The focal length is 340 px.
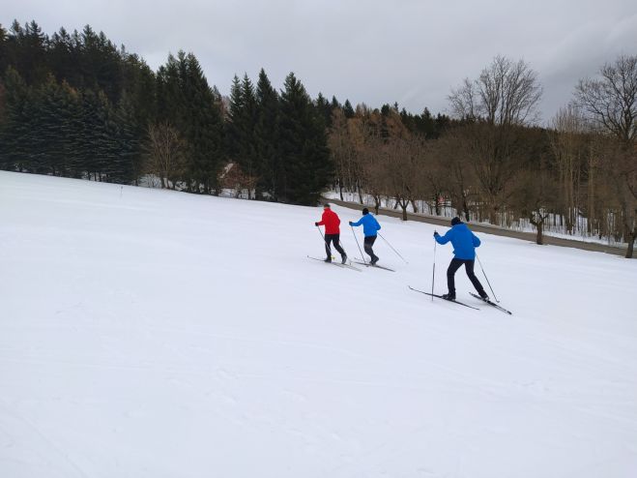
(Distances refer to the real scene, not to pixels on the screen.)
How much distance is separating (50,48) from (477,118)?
7700 centimetres

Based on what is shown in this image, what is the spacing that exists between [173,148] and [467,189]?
3311 cm

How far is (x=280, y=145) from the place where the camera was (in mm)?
39250

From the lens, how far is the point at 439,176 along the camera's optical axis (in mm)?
37281

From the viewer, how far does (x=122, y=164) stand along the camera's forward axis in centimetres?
4125

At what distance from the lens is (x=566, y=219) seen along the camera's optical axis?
3491cm

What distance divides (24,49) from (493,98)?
256 feet

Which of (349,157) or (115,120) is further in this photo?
(349,157)

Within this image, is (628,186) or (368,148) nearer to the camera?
(628,186)

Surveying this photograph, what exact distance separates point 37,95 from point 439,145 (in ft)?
157

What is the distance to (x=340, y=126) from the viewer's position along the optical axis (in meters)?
52.7

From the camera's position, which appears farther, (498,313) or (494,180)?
(494,180)

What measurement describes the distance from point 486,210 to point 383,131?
2826 cm

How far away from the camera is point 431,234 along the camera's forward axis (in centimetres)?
2255

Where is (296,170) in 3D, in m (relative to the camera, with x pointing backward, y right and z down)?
(-37.91, -2.44, -7.49)

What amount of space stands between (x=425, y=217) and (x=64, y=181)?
3460cm

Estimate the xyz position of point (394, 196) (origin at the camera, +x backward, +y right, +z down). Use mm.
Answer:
(-36250, 8024, -4418)

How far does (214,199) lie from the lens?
31.2 meters

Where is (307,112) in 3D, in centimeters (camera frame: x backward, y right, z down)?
(-3909, -120, -1429)

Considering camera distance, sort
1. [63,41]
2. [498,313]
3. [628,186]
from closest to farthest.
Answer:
[498,313]
[628,186]
[63,41]

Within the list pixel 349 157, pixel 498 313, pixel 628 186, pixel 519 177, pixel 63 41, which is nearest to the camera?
pixel 498 313

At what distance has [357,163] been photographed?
50156 mm

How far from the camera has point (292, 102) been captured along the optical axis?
3909 cm
